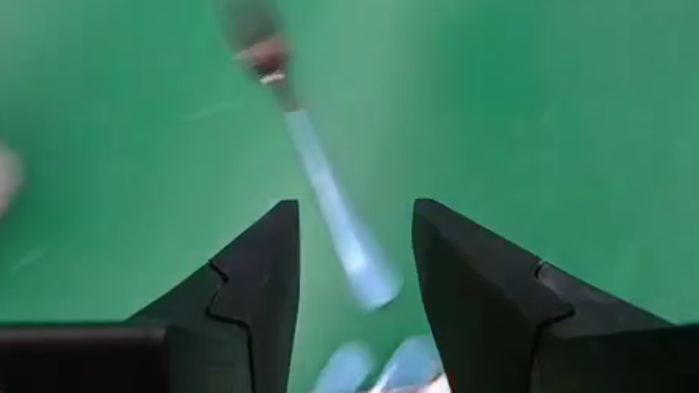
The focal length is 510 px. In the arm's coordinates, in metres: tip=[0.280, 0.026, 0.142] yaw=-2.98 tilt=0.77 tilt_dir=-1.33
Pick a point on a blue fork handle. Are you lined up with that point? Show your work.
Blue fork handle: at (373, 277)
Spot straight below the gripper: (359, 298)
Error right in the picture: about 0.008 m
Error up in the picture: about 0.010 m
Picture right, in the arm's axes = (cos(yaw), sin(yaw)) = (cos(-2.98), sin(-2.98)) = (-0.987, -0.161)
Picture up, in the arm's axes = (-sin(yaw), cos(yaw)) = (0.161, -0.987)
Move = error right * picture right + error up * picture up = 0.008 * (-0.987, -0.161) + 0.010 * (0.161, -0.987) = (-0.006, -0.011) m
New position = tip + move = (0.280, 0.026) + (-0.006, -0.011) = (0.274, 0.015) m
Distance to move = sqrt((-0.006)^2 + (-0.011)^2) = 0.013 m
Lined up (within 0.02 m)? 0.013 < 0.02, so yes
